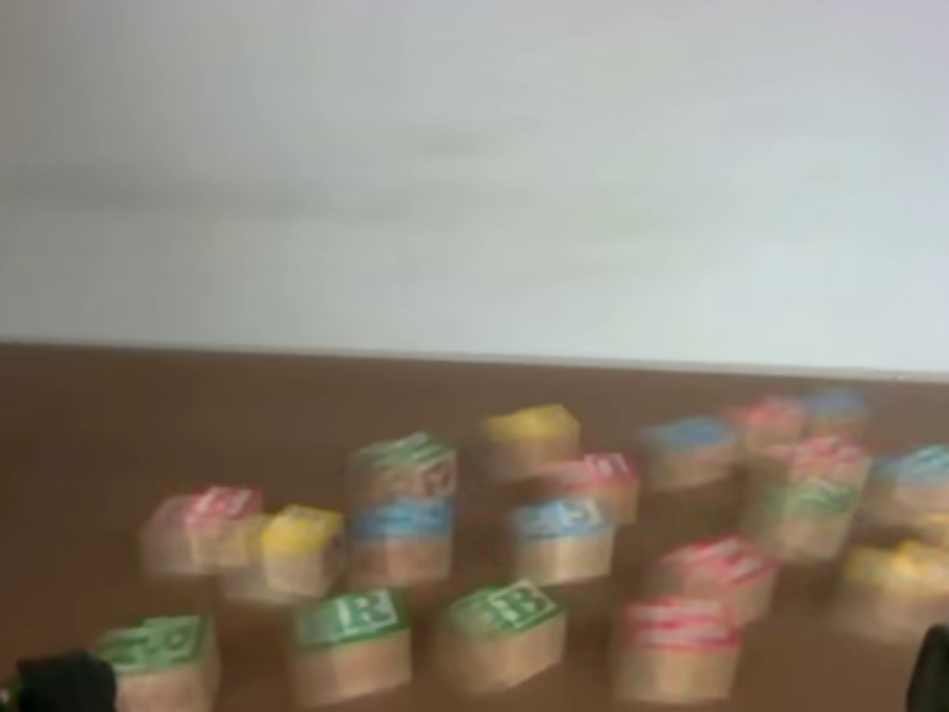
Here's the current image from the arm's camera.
The width of the ladybird-marked cube located at 354,626 is 5.3 centimetres.
The ladybird-marked cube located at 354,626 has a depth from the camera of 32.1 centimetres.
